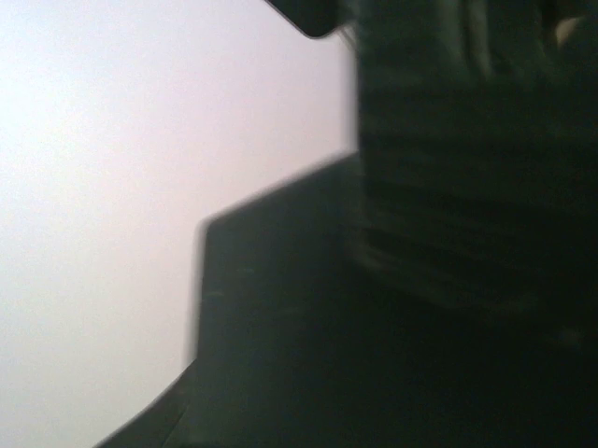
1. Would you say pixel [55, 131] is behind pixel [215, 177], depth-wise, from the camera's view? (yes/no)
no
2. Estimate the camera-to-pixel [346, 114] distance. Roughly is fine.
approx. 0.69 m
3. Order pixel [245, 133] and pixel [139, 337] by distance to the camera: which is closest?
pixel [139, 337]
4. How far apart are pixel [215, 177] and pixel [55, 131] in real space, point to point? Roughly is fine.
approx. 0.21 m
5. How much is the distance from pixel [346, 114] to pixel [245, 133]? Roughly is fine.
approx. 0.21 m
